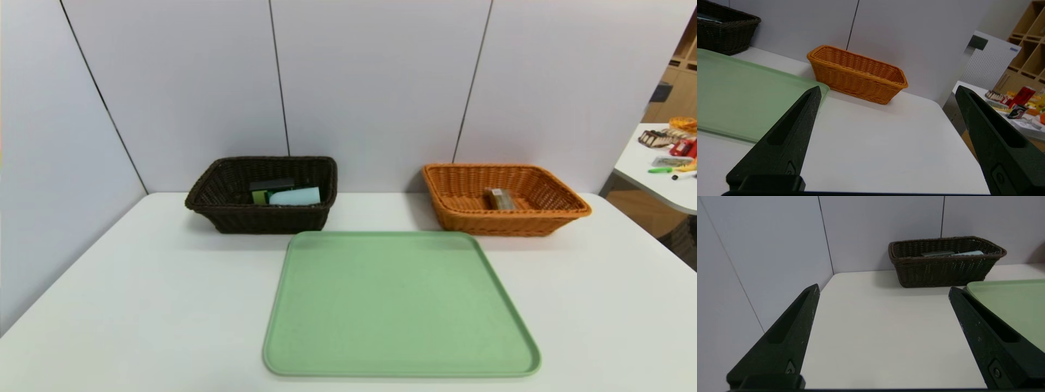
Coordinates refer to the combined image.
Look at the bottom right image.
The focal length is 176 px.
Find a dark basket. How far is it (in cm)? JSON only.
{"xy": [941, 269], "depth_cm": 46.6}
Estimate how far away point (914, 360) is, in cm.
28.5
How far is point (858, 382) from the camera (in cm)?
26.0
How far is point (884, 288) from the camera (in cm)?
53.0
